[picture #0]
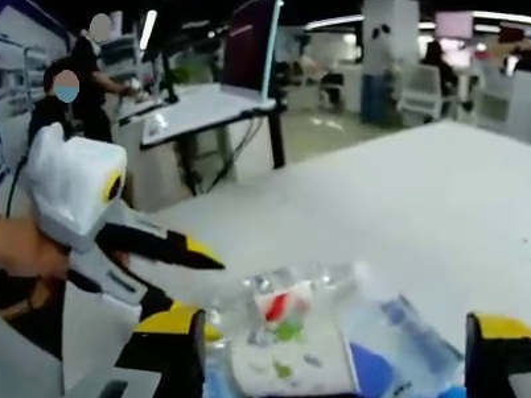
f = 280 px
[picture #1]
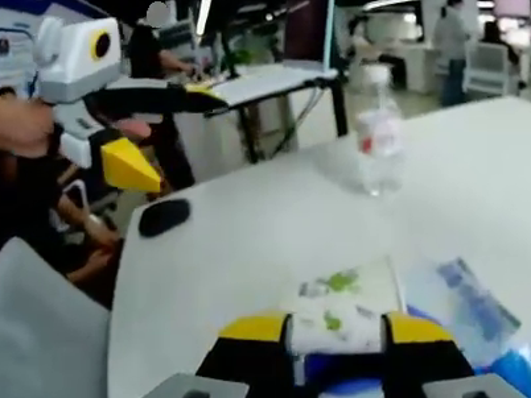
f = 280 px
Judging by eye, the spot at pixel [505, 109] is 22.0 in from the camera.
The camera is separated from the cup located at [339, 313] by 6.3 in.
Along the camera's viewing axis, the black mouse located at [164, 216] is 17.3 in out.
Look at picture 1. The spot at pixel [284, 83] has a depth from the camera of 20.6 in.
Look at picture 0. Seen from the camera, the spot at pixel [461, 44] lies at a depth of 92.4 in.
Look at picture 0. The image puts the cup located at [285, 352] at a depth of 6.5 in.
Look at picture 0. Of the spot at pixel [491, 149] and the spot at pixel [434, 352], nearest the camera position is the spot at pixel [434, 352].
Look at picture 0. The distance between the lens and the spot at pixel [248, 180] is 22.9 in.
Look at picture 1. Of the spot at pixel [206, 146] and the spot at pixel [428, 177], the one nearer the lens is the spot at pixel [428, 177].
